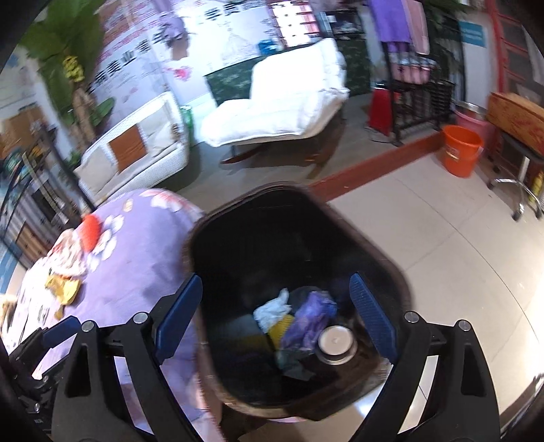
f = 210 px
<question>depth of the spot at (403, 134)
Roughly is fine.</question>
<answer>Around 116 cm.</answer>
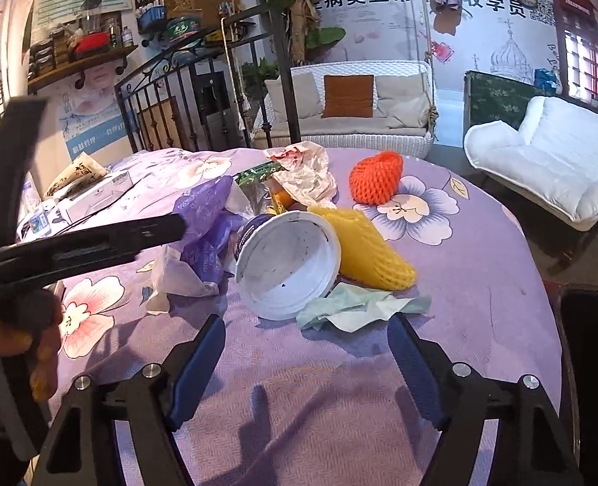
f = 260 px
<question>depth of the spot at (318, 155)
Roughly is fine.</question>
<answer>Around 38 cm.</answer>
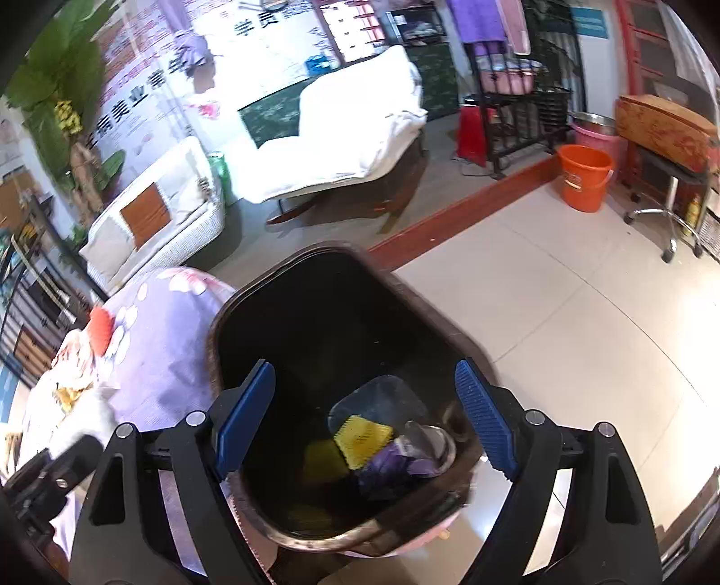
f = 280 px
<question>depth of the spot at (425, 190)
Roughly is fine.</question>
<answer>Around 125 cm.</answer>
